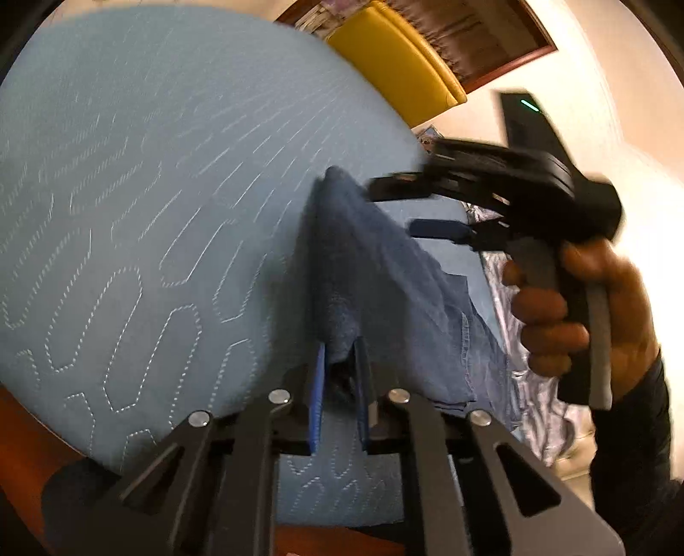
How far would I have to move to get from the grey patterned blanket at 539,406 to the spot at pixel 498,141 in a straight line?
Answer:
I get 2307 millimeters.
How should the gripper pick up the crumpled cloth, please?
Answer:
Pinch a raised fold gently between the jaws and lift slowly so that the fabric doesn't slip or snag.
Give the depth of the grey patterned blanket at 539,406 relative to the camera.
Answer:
716 millimeters from the camera.
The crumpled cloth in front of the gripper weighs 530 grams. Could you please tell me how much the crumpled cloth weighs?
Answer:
The crumpled cloth weighs 530 grams.
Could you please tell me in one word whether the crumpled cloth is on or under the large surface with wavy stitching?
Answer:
On
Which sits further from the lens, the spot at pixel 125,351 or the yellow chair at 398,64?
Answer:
It's the yellow chair at 398,64.
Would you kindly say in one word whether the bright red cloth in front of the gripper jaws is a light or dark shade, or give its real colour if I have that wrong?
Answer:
Blue
